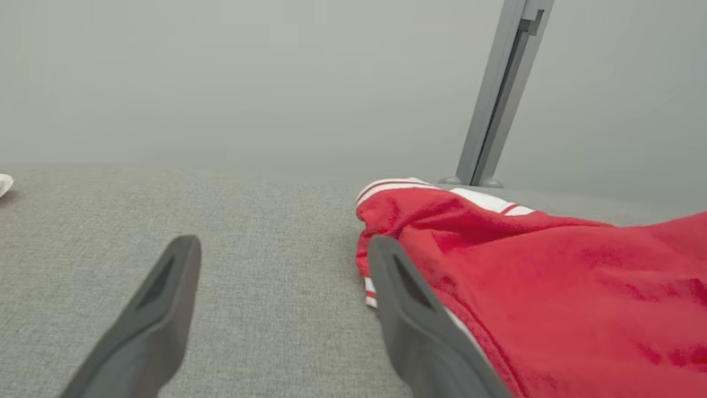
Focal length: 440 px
Depth-wise, of the spot at 638,305 and the spot at 457,134, the nearer is the spot at 638,305.
Comparing how far the spot at 265,373 and the spot at 53,115 are from the camera, the nearer is the spot at 265,373.
Relative to the camera, the spot at 288,52 sits at a depth of 65 cm.
Of the spot at 332,21 and the spot at 305,312, the lower depth value goes to the spot at 305,312.
